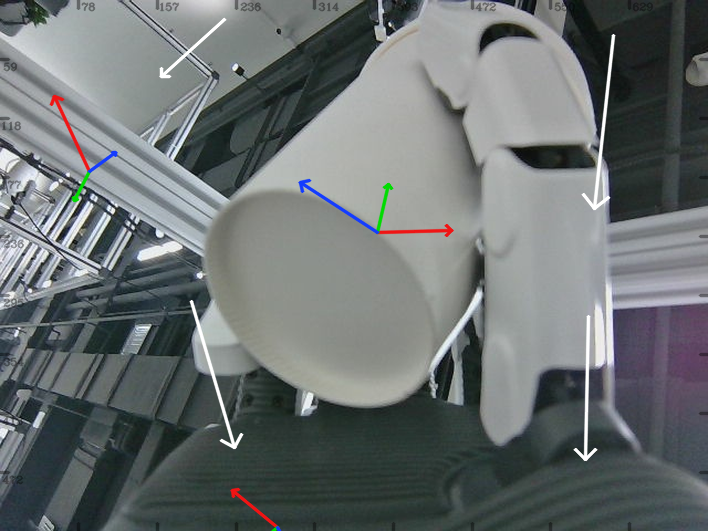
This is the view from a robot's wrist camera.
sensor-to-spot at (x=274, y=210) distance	4 inches
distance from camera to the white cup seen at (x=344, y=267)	4 inches
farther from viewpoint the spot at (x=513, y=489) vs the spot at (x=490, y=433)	the spot at (x=490, y=433)
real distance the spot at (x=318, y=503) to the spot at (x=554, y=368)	2 inches
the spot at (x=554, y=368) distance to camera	4 inches
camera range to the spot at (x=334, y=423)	5 inches
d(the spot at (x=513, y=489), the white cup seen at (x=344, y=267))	2 inches
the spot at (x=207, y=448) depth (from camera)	4 inches
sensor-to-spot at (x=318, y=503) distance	4 inches
